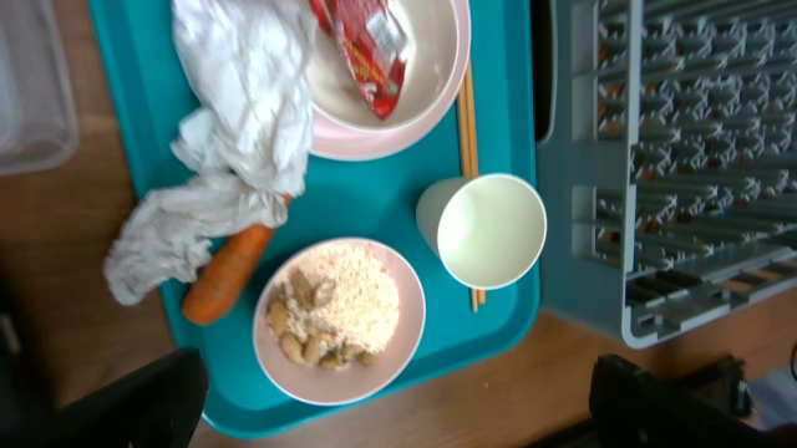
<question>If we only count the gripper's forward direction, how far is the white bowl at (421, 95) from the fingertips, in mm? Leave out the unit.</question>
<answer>220</answer>
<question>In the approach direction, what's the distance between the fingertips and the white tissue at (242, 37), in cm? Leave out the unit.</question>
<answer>16.1</answer>
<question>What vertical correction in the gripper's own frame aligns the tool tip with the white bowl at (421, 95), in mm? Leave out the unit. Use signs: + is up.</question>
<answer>30</answer>
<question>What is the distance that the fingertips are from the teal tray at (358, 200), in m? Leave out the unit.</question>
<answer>0.226</answer>
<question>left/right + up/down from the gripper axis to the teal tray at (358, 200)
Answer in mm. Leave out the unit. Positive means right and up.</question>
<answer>[-32, -49]</answer>
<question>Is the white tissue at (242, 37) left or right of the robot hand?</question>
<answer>left</answer>
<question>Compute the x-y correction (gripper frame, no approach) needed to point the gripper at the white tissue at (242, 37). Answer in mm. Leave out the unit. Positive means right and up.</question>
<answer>[-82, 68]</answer>
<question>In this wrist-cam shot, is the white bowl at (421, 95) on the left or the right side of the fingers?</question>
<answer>right</answer>
